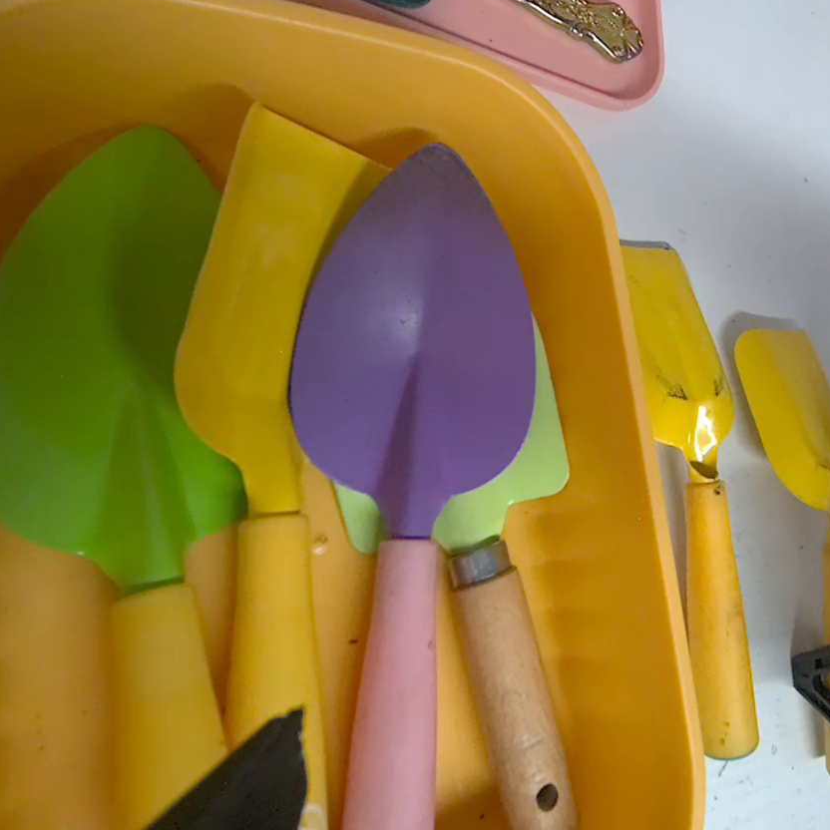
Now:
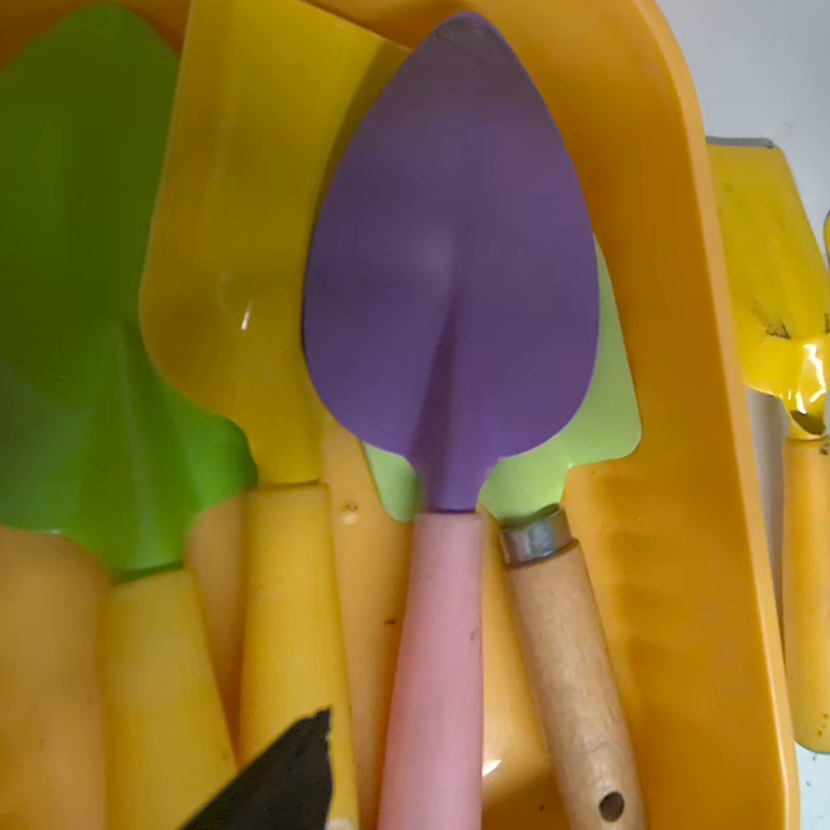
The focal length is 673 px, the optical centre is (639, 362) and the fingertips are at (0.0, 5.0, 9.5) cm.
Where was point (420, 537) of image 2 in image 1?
[384, 561]
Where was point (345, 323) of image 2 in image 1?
[325, 381]
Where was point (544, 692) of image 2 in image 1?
[488, 698]
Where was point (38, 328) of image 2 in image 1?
[79, 379]
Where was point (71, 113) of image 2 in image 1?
[120, 210]
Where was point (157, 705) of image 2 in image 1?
[159, 699]
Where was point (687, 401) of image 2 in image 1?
[607, 449]
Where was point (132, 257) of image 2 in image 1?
[164, 323]
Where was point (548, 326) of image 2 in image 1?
[492, 385]
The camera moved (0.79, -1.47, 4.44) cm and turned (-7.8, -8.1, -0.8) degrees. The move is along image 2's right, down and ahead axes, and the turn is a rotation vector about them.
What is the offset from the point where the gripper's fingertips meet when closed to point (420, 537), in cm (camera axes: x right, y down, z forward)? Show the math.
In image 1: (384, 561)
Lens distortion: small
Corrected for the turn = (384, 561) rotated by (7.8, 8.1, 0.8) degrees = (492, 456)
Parallax in y = 456 - 537 = -81 px
Pixels from centre = 456 - 362 = 94 px
Depth = (focal length · move down - pixels from centre · move ahead) / parallax = (673 · (-1.47) - 94 · 4.44) / (-81) = (-989.31 - 417.36) / (-81) = -1406.67 / (-81) = 17.4 cm
Right of the camera ≈ -5.7 cm
Down from the camera ≈ 4.3 cm
From the fingertips = (right, down, depth) - fingertips = (-5.7, 4.3, 17.4) - (0.0, 5.0, 9.5) = (-5.7, -0.7, 7.9) cm
If I closed now, would that point be between the fingertips? no
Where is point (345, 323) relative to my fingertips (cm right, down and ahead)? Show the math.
In image 1: (325, 381)
Lens distortion: small
Corrected for the turn = (325, 381) rotated by (7.8, 8.1, 0.8) degrees = (433, 287)
Parallax in x = 433 - 345 = 88 px
Pixels from centre = 433 - 639 = -206 px
Depth = (focal length · move right - pixels from centre · move ahead) / parallax = (673 · 0.79 - (-206) · 4.44) / 88 = (531.67 - (-914.64)) / 88 = 1446.31 / 88 = 16.4 cm
Right of the camera = (x - centre x) · depth / focal length = (345 - 639) · 16.4 / 673 = -7.2 cm
Down from the camera = (y - centre y) · depth / focal length = (323 - 362) · 16.4 / 673 = -1.0 cm
From the fingertips = (right, down, depth) - fingertips = (-7.2, -1.0, 16.4) - (0.0, 5.0, 9.5) = (-7.2, -6.0, 6.9) cm
If I closed now, would that point be between the fingertips? no
